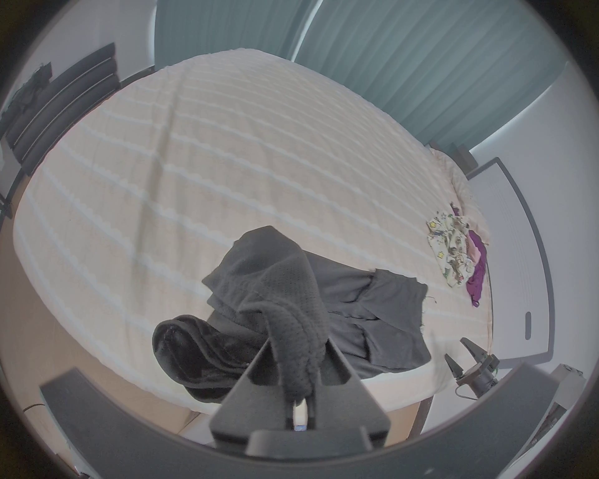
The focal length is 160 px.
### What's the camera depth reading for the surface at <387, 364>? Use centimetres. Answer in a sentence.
I'd say 19.0 cm.

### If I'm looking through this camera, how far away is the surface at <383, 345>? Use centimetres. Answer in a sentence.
I'd estimate 20.2 cm.

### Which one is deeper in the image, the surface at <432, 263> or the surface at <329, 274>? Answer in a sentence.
The surface at <432, 263> is deeper.

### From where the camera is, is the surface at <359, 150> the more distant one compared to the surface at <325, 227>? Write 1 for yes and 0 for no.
1

